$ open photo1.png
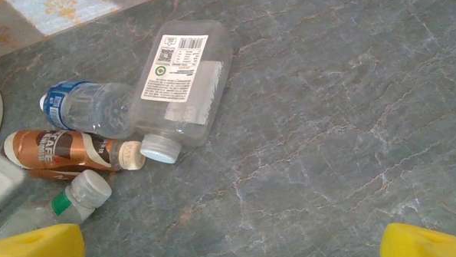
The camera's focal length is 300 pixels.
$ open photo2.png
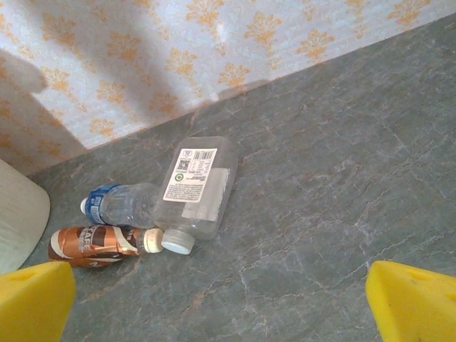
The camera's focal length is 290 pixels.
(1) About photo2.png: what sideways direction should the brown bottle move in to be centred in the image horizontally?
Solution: right
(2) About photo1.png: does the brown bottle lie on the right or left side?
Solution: left
